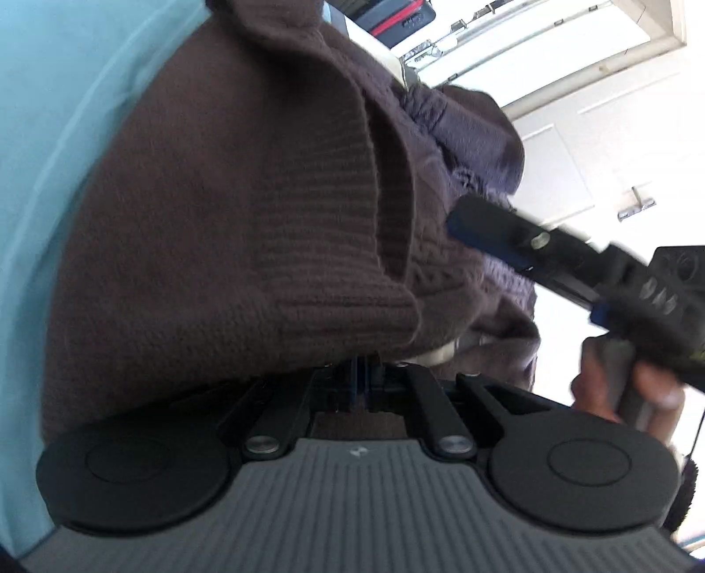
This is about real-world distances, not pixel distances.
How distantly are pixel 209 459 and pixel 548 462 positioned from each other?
69 mm

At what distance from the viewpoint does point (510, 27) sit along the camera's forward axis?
1.739 metres

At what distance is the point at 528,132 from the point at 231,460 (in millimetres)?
2064

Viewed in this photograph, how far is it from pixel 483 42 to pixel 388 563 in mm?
2820

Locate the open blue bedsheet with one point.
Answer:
(49,132)

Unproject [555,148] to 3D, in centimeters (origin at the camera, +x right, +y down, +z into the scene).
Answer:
(111.8, -75.4, 148.3)

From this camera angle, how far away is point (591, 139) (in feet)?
4.439

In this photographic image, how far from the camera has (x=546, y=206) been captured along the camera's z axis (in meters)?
1.512

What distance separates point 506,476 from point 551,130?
6.681 feet

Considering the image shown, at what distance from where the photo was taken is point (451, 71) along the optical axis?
7.189 ft

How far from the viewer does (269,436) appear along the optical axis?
6.5 cm

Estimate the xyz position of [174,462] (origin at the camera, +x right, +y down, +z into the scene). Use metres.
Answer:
(-0.037, 0.037, 0.052)

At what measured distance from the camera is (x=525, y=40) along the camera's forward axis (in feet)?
5.997

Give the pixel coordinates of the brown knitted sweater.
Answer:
(229,212)

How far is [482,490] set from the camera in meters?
0.050

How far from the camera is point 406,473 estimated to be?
5.6 cm
